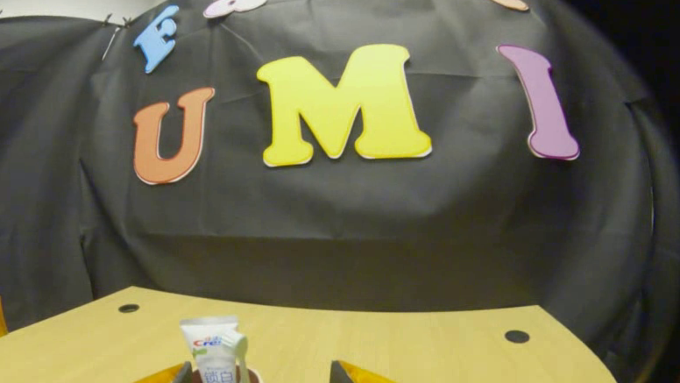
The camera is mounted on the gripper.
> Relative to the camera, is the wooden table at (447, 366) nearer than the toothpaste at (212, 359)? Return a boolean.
False
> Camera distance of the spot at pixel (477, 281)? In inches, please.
Around 20.4 inches
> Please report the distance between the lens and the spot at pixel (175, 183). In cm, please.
Around 67.7 centimeters
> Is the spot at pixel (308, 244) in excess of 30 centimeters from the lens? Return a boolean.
True
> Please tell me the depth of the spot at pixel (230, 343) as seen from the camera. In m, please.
Around 0.174 meters
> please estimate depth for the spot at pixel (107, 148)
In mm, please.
Around 714 millimeters
